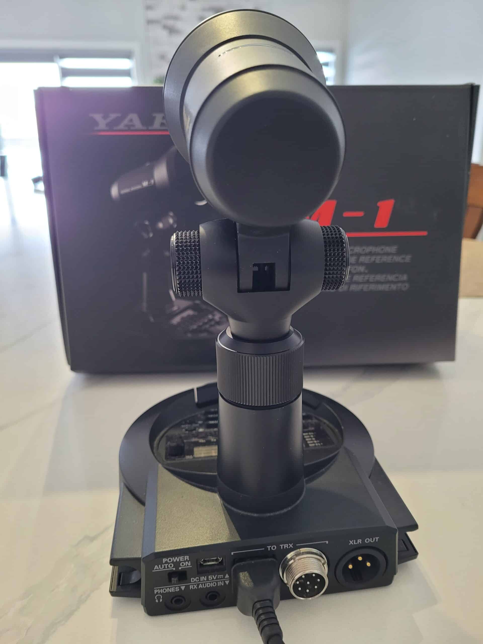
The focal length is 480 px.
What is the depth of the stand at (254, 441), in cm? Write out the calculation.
Edges: (266, 225), (266, 632)
Actual span ≈ 20.7 cm
Span in the image = 632 − 225 = 407 px
Distance = focal length × actual span ÷ span in the image = 480 × 20.7 ÷ 407 = 24.4 cm
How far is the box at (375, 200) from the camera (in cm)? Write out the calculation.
Edges: (47, 226), (464, 223)
Actual span ≈ 37.2 cm
Span in the image = √((464 − 47)² + (226 − 223)²) = 417 px
Distance = focal length × actual span ÷ span in the image = 480 × 37.2 ÷ 417 = 42.8 cm
